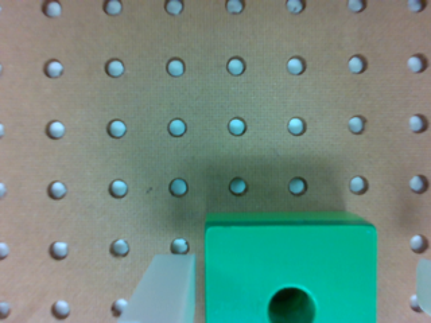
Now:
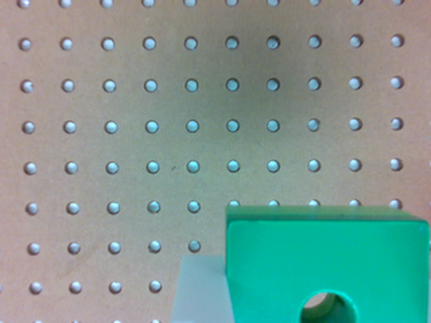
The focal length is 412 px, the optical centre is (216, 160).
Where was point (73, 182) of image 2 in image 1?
[0, 211]
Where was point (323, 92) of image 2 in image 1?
[371, 76]
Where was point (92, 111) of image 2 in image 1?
[27, 105]
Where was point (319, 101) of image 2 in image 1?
[366, 90]
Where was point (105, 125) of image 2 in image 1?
[47, 127]
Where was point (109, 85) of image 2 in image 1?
[53, 67]
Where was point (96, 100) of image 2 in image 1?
[33, 89]
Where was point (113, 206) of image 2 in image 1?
[59, 247]
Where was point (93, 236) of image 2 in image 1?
[29, 292]
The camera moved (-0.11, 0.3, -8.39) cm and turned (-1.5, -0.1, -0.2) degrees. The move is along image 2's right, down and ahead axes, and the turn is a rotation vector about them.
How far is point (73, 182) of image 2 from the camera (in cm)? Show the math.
Same point in image 1: (0, 211)
Lens distortion: small
Without the rotation = (0, 211) rotated by (1.5, 0.1, 0.2) degrees = (1, 199)
Shift in x = 1 - 73 = -72 px
Pixels from centre = 1 - 216 = -215 px
Depth = (focal length * move right - pixels from centre * move ahead) / shift = (412 * (-0.11) - (-215) * (-8.39)) / (-72) = (-45.32 - 1803.85) / (-72) = -1849.17 / (-72) = 25.7 cm
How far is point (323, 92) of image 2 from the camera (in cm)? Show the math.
Same point in image 1: (371, 76)
Lens distortion: small
Without the rotation = (371, 76) rotated by (1.5, 0.1, 0.2) degrees = (373, 65)
Shift in x = 373 - 323 = 50 px
Pixels from centre = 373 - 216 = 157 px
Depth = (focal length * move right - pixels from centre * move ahead) / shift = (412 * (-0.11) - 157 * (-8.39)) / 50 = (-45.32 - (-1317.23)) / 50 = 1271.91 / 50 = 25.4 cm
